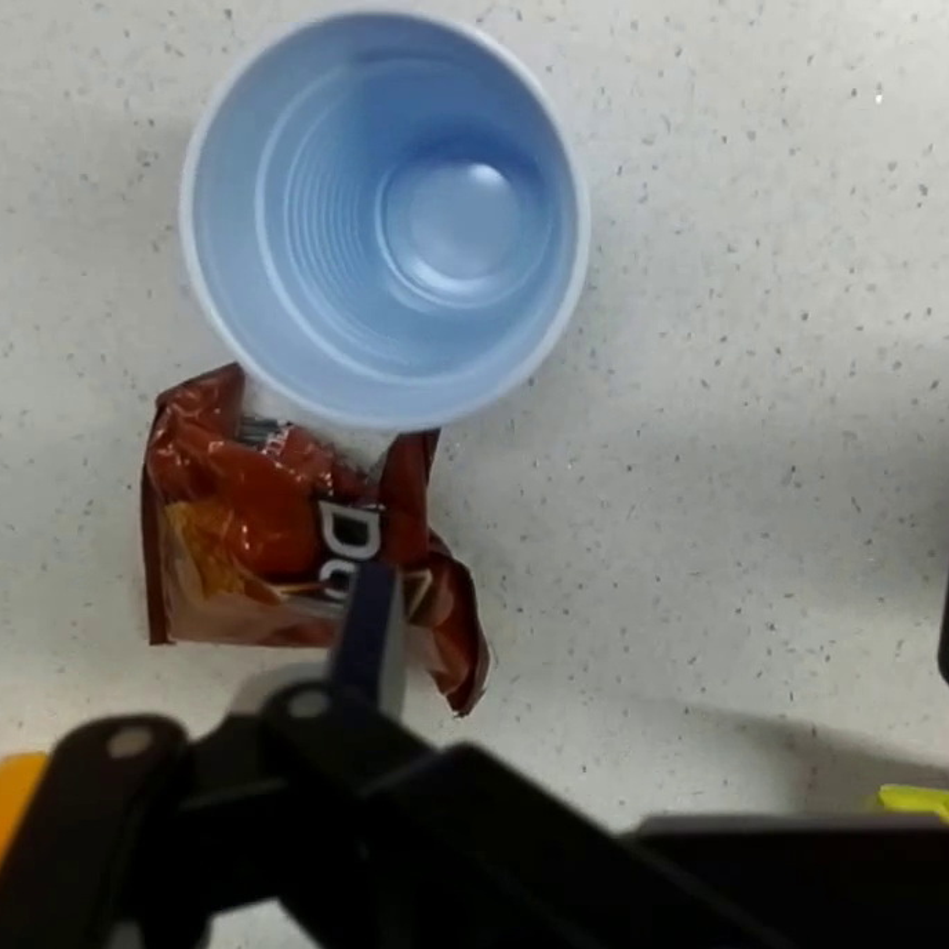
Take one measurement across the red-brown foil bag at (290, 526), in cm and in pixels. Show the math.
Physical size: about 10.9 cm
Endpoints: (143, 492), (464, 566)
Apparent size = sqrt((464 - 143)^2 + (566 - 492)^2) = 329 px
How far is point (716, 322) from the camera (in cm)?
33.7
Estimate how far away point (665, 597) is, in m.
0.36
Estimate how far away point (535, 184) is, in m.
0.32
